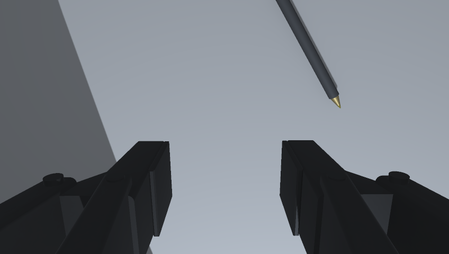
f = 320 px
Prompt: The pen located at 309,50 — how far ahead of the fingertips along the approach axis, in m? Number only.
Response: 0.112

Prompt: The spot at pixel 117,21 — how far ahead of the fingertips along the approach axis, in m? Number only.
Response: 0.113

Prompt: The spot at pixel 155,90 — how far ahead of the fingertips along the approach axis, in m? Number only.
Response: 0.114

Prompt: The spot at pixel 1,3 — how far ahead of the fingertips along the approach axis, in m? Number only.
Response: 0.109

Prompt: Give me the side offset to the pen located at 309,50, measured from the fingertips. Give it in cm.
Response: right 5.6

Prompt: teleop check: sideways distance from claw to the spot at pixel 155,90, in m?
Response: left 0.049

